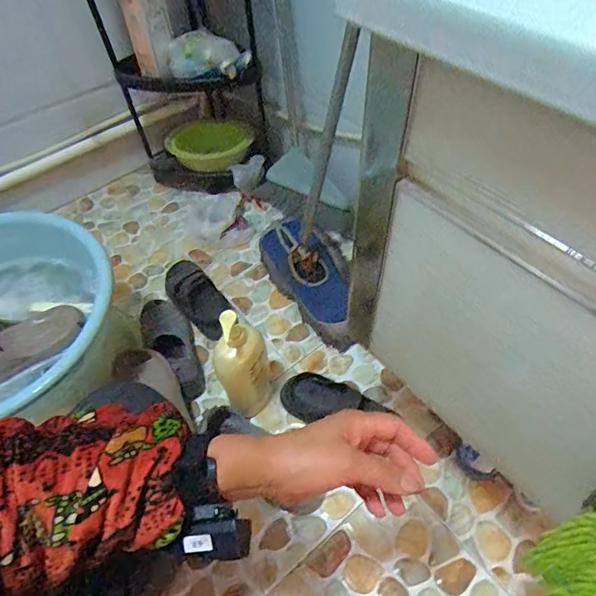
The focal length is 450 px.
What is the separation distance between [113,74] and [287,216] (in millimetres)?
552

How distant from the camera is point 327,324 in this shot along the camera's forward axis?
1.050 m

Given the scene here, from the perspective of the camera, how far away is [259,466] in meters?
0.351

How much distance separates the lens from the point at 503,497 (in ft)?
2.639

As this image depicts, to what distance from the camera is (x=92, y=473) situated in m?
0.338

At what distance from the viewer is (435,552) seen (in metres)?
0.776

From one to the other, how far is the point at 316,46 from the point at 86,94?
59.7 centimetres

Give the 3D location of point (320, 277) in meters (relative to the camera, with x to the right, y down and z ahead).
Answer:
(0.056, -0.050, 1.097)

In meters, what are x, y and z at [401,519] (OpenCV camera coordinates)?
(0.184, 0.392, 0.794)

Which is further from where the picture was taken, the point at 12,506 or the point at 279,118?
the point at 279,118

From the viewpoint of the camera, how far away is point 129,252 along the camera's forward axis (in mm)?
1265

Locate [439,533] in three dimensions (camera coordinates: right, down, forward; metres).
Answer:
(0.249, 0.414, 0.791)

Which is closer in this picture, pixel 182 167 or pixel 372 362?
pixel 372 362

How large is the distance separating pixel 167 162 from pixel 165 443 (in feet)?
3.691

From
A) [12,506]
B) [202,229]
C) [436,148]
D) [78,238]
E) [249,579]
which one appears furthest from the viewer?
[202,229]

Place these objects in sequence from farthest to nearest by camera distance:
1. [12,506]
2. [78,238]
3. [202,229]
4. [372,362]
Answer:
[202,229] > [372,362] > [78,238] > [12,506]

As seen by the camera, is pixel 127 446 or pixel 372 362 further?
pixel 372 362

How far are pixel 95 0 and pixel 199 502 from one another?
877 mm

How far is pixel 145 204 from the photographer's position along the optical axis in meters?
1.340

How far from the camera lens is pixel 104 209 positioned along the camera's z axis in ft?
4.475

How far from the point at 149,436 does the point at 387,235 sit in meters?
0.303

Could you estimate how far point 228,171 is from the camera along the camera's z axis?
128.7cm

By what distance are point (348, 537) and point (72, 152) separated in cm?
119.1
